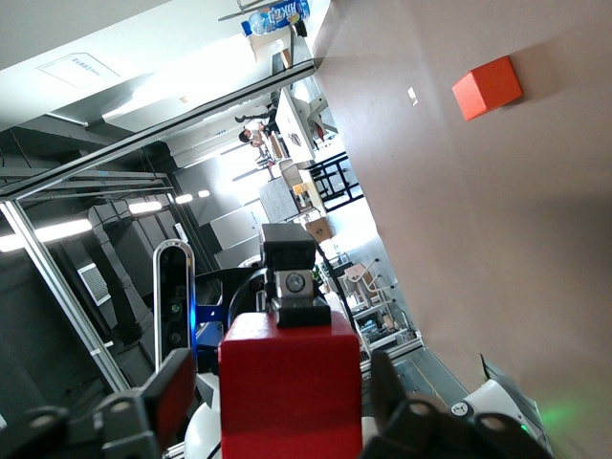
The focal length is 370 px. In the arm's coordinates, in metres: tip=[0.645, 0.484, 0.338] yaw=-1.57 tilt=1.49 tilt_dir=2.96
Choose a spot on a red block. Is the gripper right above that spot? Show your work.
Red block: at (290, 383)
Going straight down, the gripper lands at: (284, 365)
Gap right in the picture ≈ 0.008 m
Gap up in the picture ≈ 0.002 m
Picture right, in the arm's axes = (cos(yaw), sin(yaw)) = (cos(-1.57), sin(-1.57)) = (0.001, -1.000)
Picture up, in the arm's axes = (-sin(yaw), cos(yaw)) = (1.000, 0.001)
Move = gap right × picture right + gap up × picture up = 0.008 × (0.001, -1.000) + 0.002 × (1.000, 0.001) = (0.002, -0.008) m
New position = tip + move = (0.645, 0.484) + (0.002, -0.008) = (0.647, 0.476) m
Length of the move = √(0.002² + (-0.008)²) = 0.008 m
Lined up (within 0.02 m)? 0.008 < 0.02, so yes
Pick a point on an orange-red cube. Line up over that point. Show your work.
Orange-red cube: at (487, 86)
Going straight down, the gripper lands at: (284, 365)
Gap right in the picture ≈ -0.135 m (measured parallel to the ground, though from here the point appears right of the landing spot)
Gap up in the picture ≈ -0.241 m (measured parallel to the ground, though from here the point appears above the landing spot)
Picture right, in the arm's axes = (cos(yaw), sin(yaw)) = (cos(-1.57), sin(-1.57)) = (0.001, -1.000)
Picture up, in the arm's axes = (-sin(yaw), cos(yaw)) = (1.000, 0.001)
Move = gap right × picture right + gap up × picture up = -0.135 × (0.001, -1.000) + (-0.241) × (1.000, 0.001) = (-0.241, 0.135) m
New position = tip + move = (0.645, 0.484) + (-0.241, 0.135) = (0.404, 0.619) m
Length of the move = √((-0.241)² + 0.135²) = 0.276 m
Lined up before moving (within 0.02 m)? 0.276 ≥ 0.02, so no
